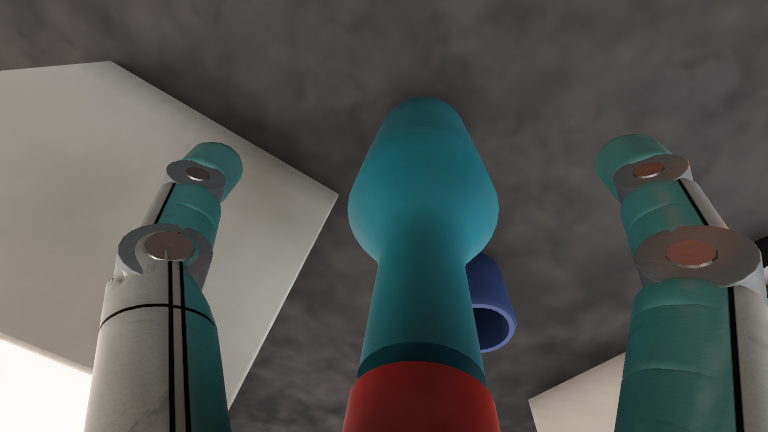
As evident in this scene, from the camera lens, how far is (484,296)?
26.9 cm

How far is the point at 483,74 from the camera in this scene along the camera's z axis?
0.24 meters

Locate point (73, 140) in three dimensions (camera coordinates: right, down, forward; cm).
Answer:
(-18.2, -4.4, 18.6)

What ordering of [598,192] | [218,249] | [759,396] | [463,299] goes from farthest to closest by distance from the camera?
1. [598,192]
2. [218,249]
3. [463,299]
4. [759,396]

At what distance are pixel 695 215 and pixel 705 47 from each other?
0.25 meters

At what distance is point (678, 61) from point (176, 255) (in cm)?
32.2

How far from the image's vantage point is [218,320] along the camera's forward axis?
0.511ft

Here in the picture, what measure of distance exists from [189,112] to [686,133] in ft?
1.33

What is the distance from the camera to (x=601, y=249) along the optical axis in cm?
30.9

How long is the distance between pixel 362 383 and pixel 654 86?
0.967ft

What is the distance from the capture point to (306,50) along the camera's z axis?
0.25 metres

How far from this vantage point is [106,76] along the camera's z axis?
0.813 ft

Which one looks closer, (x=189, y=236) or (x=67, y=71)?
(x=189, y=236)

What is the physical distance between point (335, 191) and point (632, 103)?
253 millimetres

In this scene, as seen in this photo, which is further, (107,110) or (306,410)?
(306,410)

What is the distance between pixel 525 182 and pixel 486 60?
0.357 feet

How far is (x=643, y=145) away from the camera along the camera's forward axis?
0.10 m

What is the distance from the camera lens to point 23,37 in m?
0.27

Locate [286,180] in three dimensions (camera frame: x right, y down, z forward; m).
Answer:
(-0.084, -0.031, 0.275)

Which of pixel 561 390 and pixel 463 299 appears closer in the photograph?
pixel 463 299

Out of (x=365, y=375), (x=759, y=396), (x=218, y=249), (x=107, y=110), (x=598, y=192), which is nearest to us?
(x=759, y=396)

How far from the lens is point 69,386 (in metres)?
0.12

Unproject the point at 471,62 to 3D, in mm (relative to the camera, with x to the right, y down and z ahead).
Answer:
(66, -116, 241)
